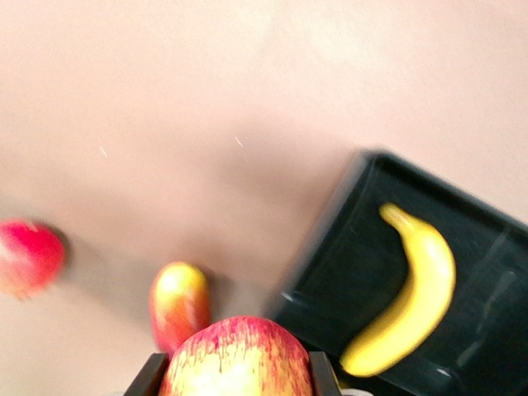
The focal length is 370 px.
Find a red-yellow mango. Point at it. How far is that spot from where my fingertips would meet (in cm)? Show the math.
Where the fingertips would meet: at (239, 369), depth ≈ 16.4 cm
Red-yellow mango: at (179, 304), depth ≈ 37.9 cm
Forward = object depth - fingertip depth = 37.9 - 16.4 = 21.5 cm
Right of the fingertips ≈ -7.5 cm
Down from the fingertips ≈ 1.4 cm
Distance = sqrt(forward^2 + right^2 + down^2) = sqrt(21.5^2 + (-7.5)^2 + 1.4^2) = 22.8 cm
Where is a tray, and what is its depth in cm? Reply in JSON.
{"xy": [515, 379], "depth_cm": 41.1}
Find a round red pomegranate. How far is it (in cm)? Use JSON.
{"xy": [19, 258], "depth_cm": 36.7}
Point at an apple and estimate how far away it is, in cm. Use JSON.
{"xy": [233, 383], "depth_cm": 12.5}
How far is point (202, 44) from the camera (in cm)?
33.5
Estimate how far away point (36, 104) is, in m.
0.372
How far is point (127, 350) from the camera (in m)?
0.466
